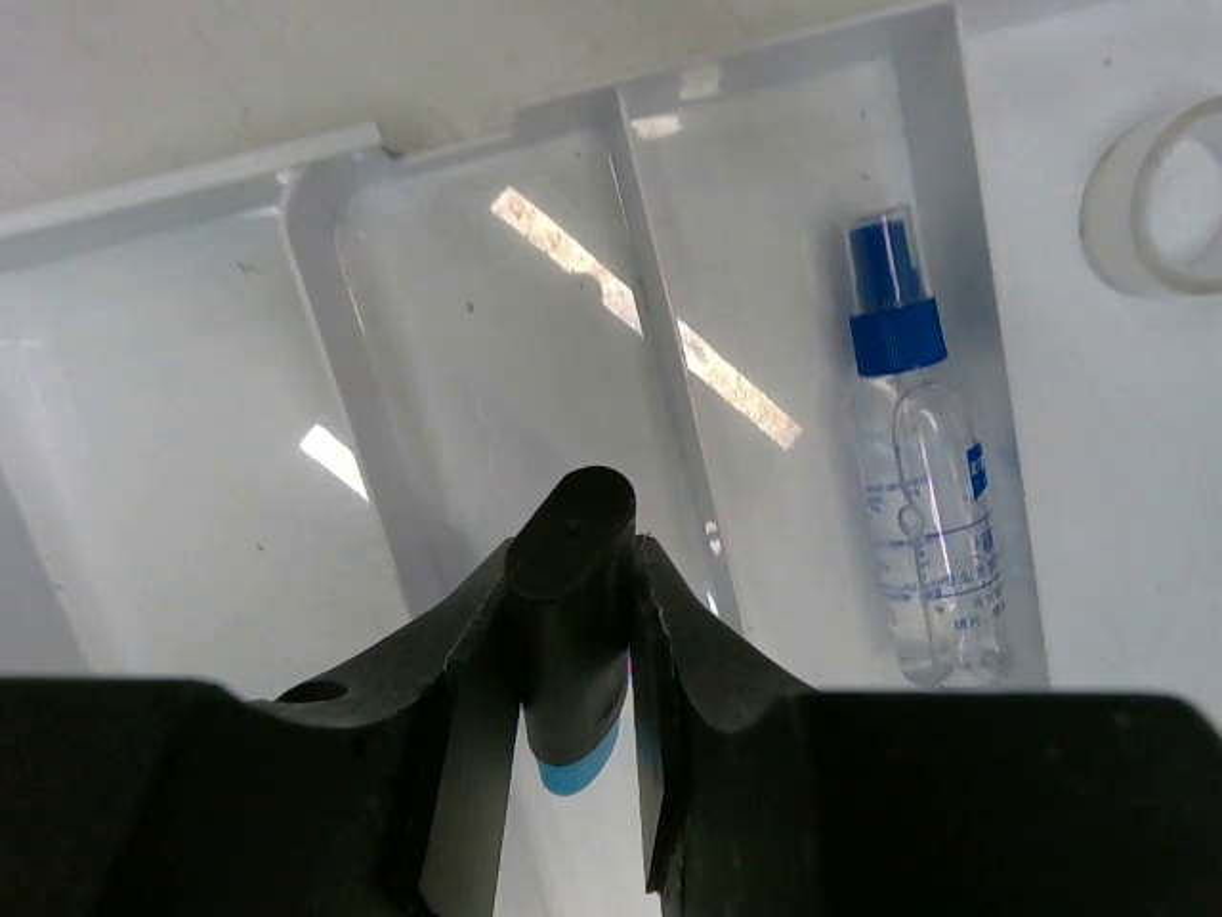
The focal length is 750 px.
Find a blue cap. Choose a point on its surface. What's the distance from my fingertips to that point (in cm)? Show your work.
Where the fingertips would meet: at (579, 553), depth ≈ 14.9 cm
Blue cap: at (898, 329), depth ≈ 18.7 cm
Forward = object depth - fingertip depth = 18.7 - 14.9 = 3.8 cm
Right of the fingertips ≈ 7.8 cm
Down from the fingertips ≈ -5.2 cm
Distance = √(forward² + right² + down²) = √(3.8² + 7.8² + (-5.2)²) = 10.1 cm
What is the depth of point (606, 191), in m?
0.197
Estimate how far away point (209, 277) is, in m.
0.196
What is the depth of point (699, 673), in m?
0.080
